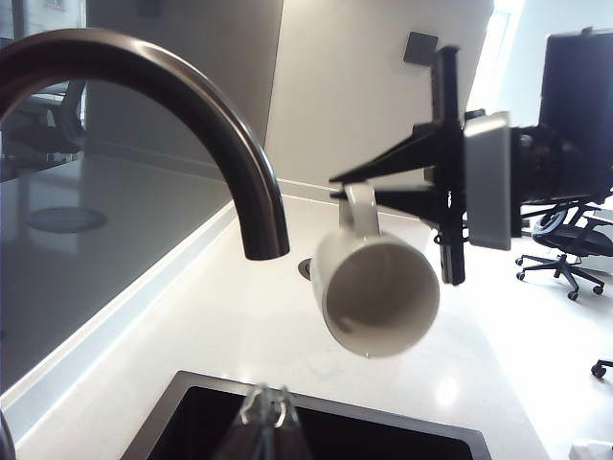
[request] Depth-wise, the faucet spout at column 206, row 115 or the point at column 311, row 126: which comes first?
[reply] The faucet spout at column 206, row 115
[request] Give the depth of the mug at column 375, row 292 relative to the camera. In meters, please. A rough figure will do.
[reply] 0.34 m
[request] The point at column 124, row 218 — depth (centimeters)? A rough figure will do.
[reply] 61 cm
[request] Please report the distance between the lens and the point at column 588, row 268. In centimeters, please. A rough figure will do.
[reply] 328 cm
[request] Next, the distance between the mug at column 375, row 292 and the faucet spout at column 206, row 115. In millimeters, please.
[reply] 198 mm
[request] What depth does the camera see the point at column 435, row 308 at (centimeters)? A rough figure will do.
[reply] 32 cm
